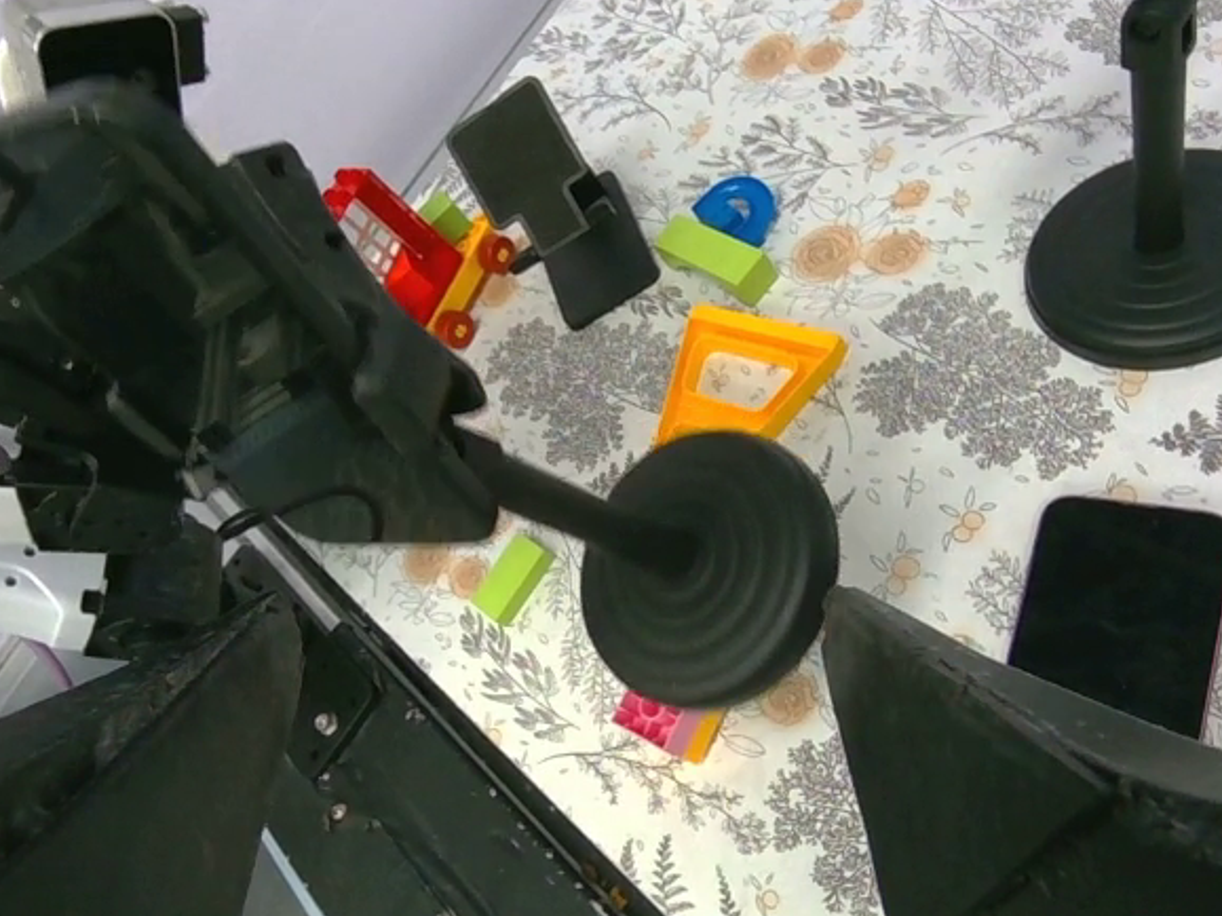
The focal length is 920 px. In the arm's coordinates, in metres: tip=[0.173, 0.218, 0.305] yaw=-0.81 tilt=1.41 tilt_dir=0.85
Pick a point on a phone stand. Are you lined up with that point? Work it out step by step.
Phone stand: at (1170, 266)
Where the gripper would land if lowered vertically: (946, 845)
Error right in the image ~ 0.145 m
Error up in the image ~ 0.228 m
Image right, in the arm's axes = (cos(yaw), sin(yaw)) = (cos(-0.81), sin(-0.81)) = (0.689, -0.724)
Image up, in the arm's axes = (-sin(yaw), cos(yaw)) = (0.724, 0.689)
Move = error right * image right + error up * image up = 0.145 * (0.689, -0.724) + 0.228 * (0.724, 0.689) = (0.265, 0.052) m
New position = tip + move = (0.173, 0.218) + (0.265, 0.052) = (0.438, 0.270) m
Length of the move = sqrt(0.265**2 + 0.052**2) = 0.270 m
Lined up (within 0.02 m)? 0.270 >= 0.02, so no
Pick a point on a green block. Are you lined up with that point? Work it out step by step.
Green block: at (703, 250)
Where the gripper would land if lowered vertically: (946, 845)
Error right in the image ~ -0.066 m
Error up in the image ~ 0.334 m
Image right, in the arm's axes = (cos(yaw), sin(yaw)) = (cos(-0.81), sin(-0.81)) = (0.689, -0.724)
Image up, in the arm's axes = (-sin(yaw), cos(yaw)) = (0.724, 0.689)
Move = error right * image right + error up * image up = -0.066 * (0.689, -0.724) + 0.334 * (0.724, 0.689) = (0.196, 0.278) m
New position = tip + move = (0.173, 0.218) + (0.196, 0.278) = (0.369, 0.496) m
Length of the move = sqrt(0.196**2 + 0.278**2) = 0.340 m
Lined up (within 0.02 m)? 0.340 >= 0.02, so no
